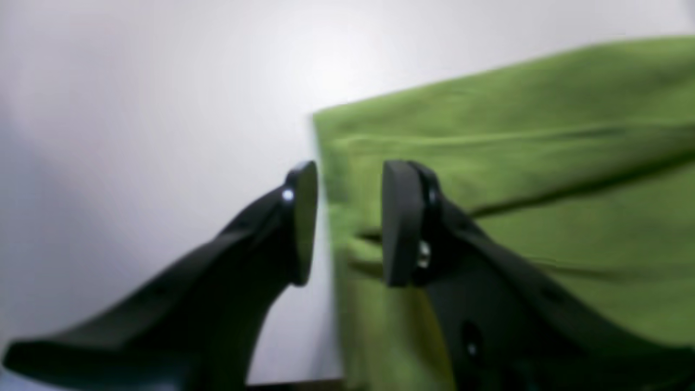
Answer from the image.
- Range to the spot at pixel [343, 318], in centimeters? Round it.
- 17 cm
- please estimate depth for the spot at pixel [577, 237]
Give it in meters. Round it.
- 0.17 m
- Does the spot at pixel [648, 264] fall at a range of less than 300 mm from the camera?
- yes
